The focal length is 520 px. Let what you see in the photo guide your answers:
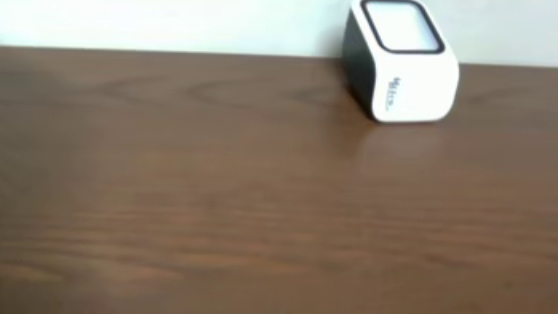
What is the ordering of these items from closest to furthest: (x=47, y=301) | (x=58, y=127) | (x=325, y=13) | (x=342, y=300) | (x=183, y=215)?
(x=47, y=301) < (x=342, y=300) < (x=183, y=215) < (x=58, y=127) < (x=325, y=13)

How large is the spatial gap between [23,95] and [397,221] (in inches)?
13.54

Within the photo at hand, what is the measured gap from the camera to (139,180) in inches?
15.08

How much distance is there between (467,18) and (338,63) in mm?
162

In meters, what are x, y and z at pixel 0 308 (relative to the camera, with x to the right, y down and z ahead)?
(-0.152, 0.083, 0.268)

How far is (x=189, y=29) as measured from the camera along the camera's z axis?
1.890ft

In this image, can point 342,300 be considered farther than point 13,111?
No

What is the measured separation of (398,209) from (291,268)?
11.4 centimetres

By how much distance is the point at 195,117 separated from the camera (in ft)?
1.541

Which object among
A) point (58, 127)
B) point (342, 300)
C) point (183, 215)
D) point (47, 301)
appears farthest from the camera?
point (58, 127)

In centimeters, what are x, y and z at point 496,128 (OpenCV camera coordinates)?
(21.7, -2.7, 53.9)

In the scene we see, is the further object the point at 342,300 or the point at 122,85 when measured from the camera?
the point at 122,85

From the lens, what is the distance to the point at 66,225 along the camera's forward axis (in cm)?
33.1

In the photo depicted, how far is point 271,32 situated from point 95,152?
0.899 feet

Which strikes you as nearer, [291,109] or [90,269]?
[90,269]

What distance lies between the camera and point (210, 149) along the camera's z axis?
0.430 m

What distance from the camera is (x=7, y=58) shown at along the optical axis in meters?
0.517

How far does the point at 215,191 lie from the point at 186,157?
0.048m

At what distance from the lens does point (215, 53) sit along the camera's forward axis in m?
0.593

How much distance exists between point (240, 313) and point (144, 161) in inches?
6.41

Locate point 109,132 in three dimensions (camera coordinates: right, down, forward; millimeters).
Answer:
(-143, -21, 431)

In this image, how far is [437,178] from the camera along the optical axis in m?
0.447

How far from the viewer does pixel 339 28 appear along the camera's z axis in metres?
0.611
